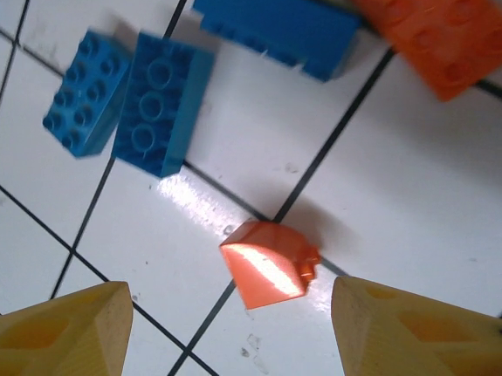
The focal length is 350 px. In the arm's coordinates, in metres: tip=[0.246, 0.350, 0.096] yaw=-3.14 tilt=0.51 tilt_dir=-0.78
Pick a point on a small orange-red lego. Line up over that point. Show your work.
Small orange-red lego: pixel (423, 3)
Going straight down, the gripper lands at: (288, 225)
Error right in the picture ≈ 0.052 m
Error up in the picture ≈ 0.092 m
Picture right, in the arm's axes = (cos(yaw), sin(yaw)) = (cos(-3.14), sin(-3.14)) = (-1.000, -0.002)
Picture up, in the arm's axes = (-sin(yaw), cos(yaw)) = (0.002, -1.000)
Move = error right · picture right + error up · picture up = 0.052 · (-1.000, -0.002) + 0.092 · (0.002, -1.000) = (-0.052, -0.092) m
Goal = tip + move = (0.246, 0.350) + (-0.052, -0.092) = (0.194, 0.258) m
Length of the move = √((-0.052)² + (-0.092)²) = 0.106 m
Already lined up (within 0.02 m)? 0.106 ≥ 0.02, so no
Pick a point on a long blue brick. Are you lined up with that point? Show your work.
Long blue brick: pixel (171, 71)
Going straight down, the gripper lands at: (288, 225)
Error right in the picture ≈ -0.050 m
Error up in the picture ≈ 0.073 m
Picture right, in the arm's axes = (cos(yaw), sin(yaw)) = (cos(-3.14), sin(-3.14)) = (-1.000, -0.002)
Picture up, in the arm's axes = (-sin(yaw), cos(yaw)) = (0.002, -1.000)
Move = error right · picture right + error up · picture up = -0.050 · (-1.000, -0.002) + 0.073 · (0.002, -1.000) = (0.050, -0.073) m
Goal = tip + move = (0.246, 0.350) + (0.050, -0.073) = (0.296, 0.277) m
Length of the move = √(0.050² + (-0.073)²) = 0.088 m
Lined up (within 0.02 m)? 0.088 ≥ 0.02, so no
